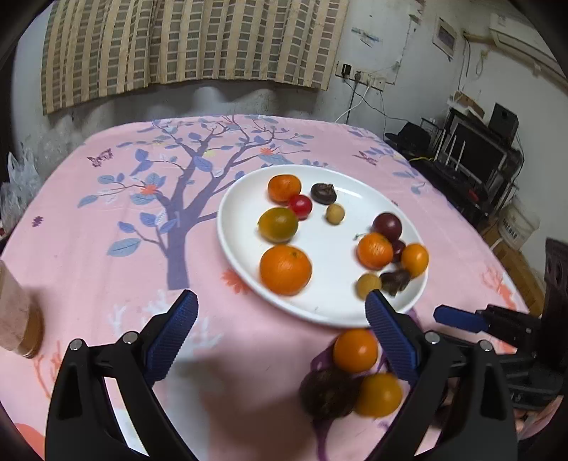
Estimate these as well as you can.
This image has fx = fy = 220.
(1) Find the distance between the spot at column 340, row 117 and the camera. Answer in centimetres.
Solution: about 105 cm
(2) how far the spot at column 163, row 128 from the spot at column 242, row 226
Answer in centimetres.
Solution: about 40 cm
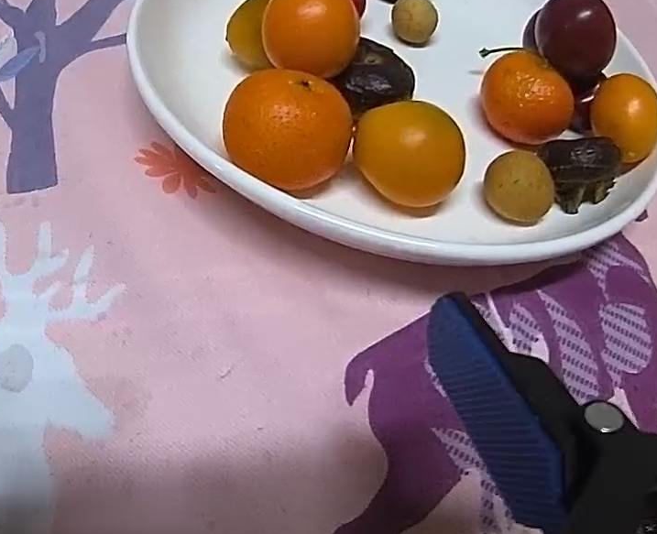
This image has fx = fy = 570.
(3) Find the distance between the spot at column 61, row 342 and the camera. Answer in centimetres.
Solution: about 17 cm
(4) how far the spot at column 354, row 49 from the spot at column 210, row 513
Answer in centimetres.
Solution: about 17 cm
